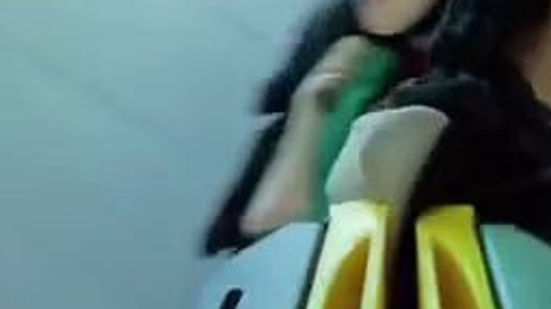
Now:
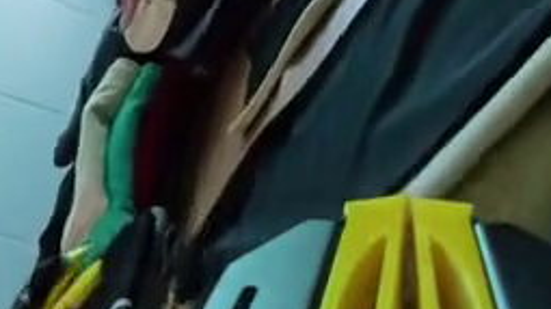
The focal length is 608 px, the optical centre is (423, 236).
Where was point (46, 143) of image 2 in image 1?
[246, 77]
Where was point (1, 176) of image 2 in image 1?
[197, 91]
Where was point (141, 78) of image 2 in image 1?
[375, 65]
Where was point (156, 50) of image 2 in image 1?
[397, 36]
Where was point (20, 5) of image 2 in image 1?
out of view
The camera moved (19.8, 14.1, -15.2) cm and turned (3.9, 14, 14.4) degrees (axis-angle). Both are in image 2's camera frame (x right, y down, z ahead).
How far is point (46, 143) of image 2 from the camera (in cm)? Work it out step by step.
In image 1: (246, 77)
Lens distortion: too large to triangulate
Estimated depth ≈ 205.7 cm
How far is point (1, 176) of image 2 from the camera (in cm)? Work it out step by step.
In image 1: (197, 91)
Lens distortion: too large to triangulate
Estimated depth ≈ 191.3 cm
